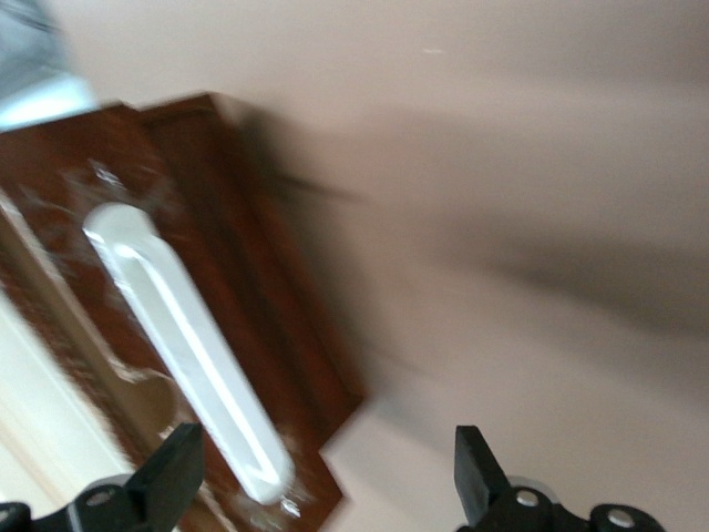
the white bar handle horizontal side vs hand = left
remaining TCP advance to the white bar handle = 15.4 centimetres
